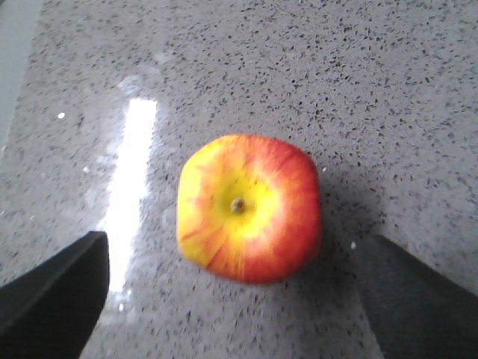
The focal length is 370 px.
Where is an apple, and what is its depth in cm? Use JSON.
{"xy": [249, 218], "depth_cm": 15.2}
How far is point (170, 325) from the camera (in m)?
0.208
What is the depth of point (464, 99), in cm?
20.7
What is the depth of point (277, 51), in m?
0.230
